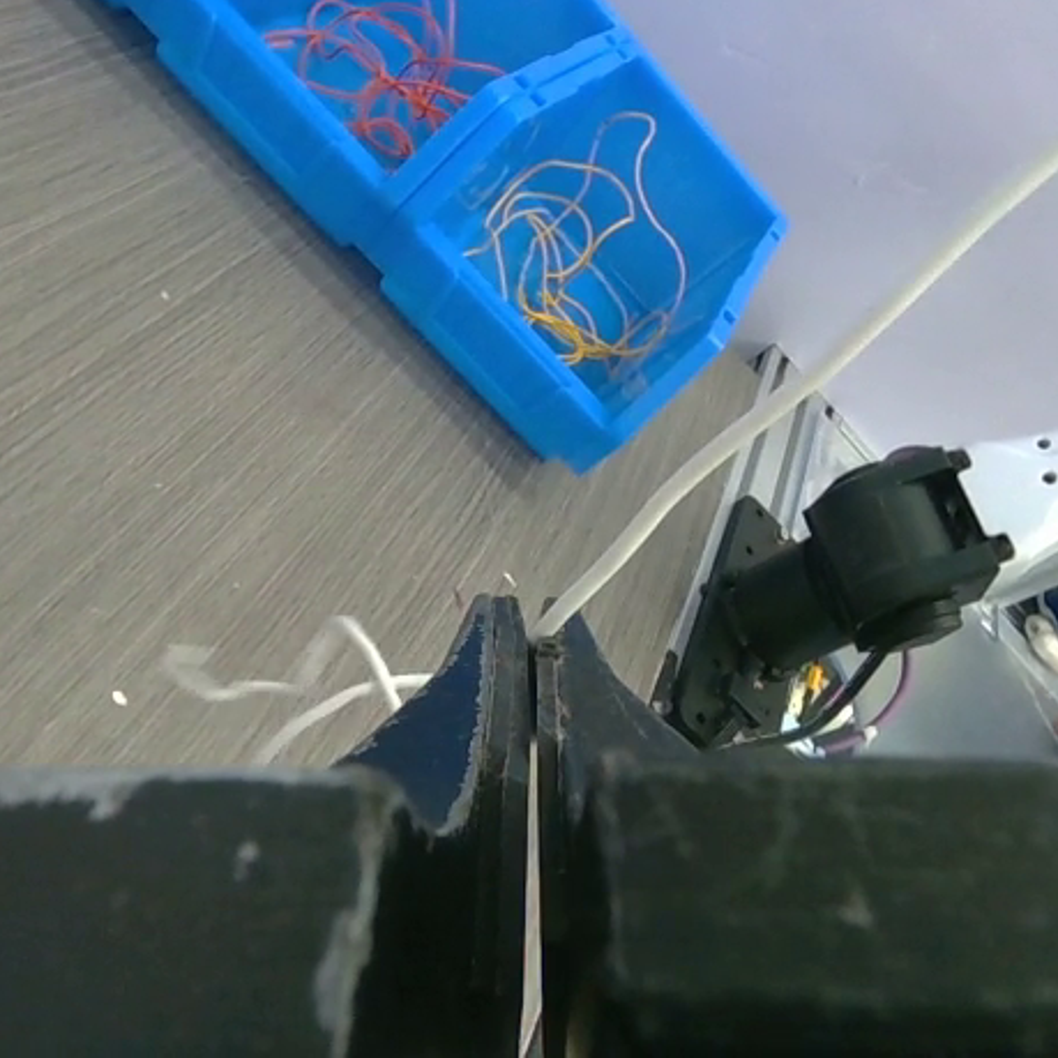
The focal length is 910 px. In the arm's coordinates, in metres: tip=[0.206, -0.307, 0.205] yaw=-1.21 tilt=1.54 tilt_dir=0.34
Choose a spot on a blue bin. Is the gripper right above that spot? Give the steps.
Blue bin: pixel (575, 413)
Going straight down, the gripper lands at: (142, 883)
Error right in the image ≈ 0.131 m
Error up in the image ≈ 0.227 m
Image right, in the arm's axes = (cos(yaw), sin(yaw)) = (cos(-1.21), sin(-1.21)) = (0.353, -0.936)
Image up, in the arm's axes = (-sin(yaw), cos(yaw)) = (0.936, 0.353)
Move = error right × image right + error up × image up = 0.131 × (0.353, -0.936) + 0.227 × (0.936, 0.353) = (0.259, -0.042) m
Target = tip + move = (0.206, -0.307) + (0.259, -0.042) = (0.465, -0.349) m
Distance to move = √(0.259² + (-0.042)²) = 0.262 m
Lined up (within 0.02 m)? 0.262 ≥ 0.02, so no
